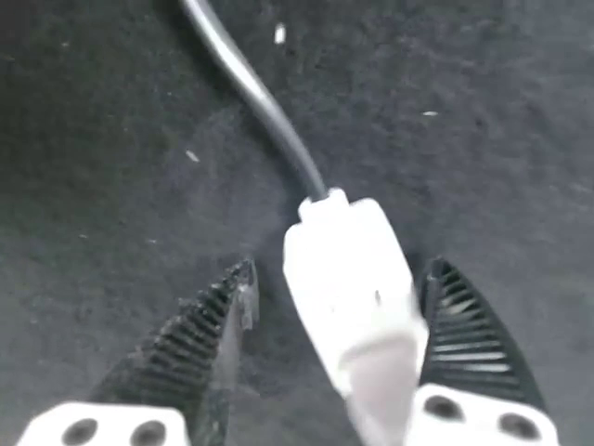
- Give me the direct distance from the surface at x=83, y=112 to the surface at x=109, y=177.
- 0.018 meters
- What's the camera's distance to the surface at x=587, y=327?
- 0.136 meters
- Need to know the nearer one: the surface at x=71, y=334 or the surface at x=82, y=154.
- the surface at x=82, y=154
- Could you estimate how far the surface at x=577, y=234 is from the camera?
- 0.119 meters
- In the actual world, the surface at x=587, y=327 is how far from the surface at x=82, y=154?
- 0.161 meters
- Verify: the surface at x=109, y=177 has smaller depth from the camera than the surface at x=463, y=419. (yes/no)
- no
